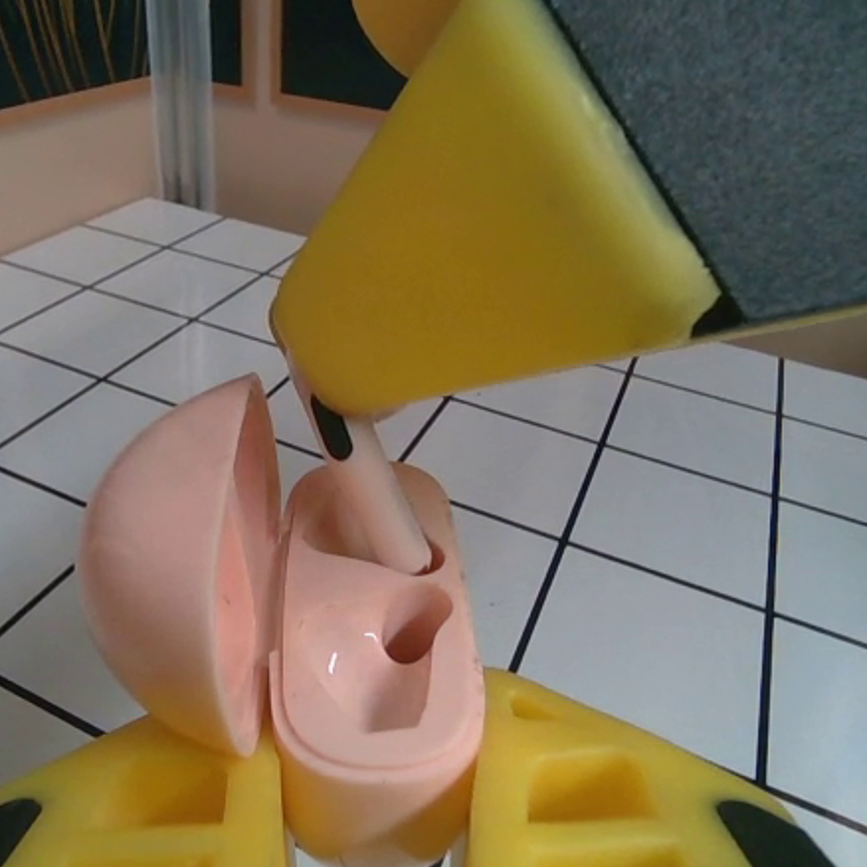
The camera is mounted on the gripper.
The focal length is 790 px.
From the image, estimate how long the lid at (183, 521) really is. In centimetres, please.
That's around 3.2cm.

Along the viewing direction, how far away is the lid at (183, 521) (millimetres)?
68mm or so.

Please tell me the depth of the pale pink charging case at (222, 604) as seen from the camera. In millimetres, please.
Estimated at 66mm.

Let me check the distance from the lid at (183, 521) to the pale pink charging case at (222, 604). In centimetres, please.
Roughly 0.8cm in a straight line.

